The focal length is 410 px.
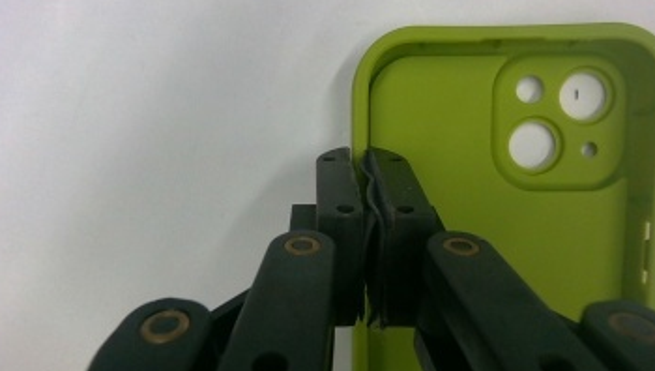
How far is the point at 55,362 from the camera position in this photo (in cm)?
12.5

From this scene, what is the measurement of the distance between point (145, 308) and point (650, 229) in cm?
12.2

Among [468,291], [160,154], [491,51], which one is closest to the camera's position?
[468,291]

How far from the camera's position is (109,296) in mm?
123

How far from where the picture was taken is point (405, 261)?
0.266 ft

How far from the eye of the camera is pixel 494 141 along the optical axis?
10.2 centimetres

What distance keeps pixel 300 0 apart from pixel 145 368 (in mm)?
100

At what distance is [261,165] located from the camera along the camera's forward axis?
0.386ft

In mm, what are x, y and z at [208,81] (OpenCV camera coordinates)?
(-34, -30, 118)

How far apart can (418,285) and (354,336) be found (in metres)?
0.031

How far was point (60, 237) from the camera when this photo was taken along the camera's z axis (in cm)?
12.3

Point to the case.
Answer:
(515,257)

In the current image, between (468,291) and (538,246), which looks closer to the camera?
(468,291)

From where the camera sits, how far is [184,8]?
11.7cm

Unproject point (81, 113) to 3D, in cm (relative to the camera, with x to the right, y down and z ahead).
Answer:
(-7.3, -2.1, 12.1)

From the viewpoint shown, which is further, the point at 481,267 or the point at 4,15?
the point at 4,15

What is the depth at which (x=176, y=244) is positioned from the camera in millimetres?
120

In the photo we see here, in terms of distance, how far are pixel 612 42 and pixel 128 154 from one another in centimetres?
13.5
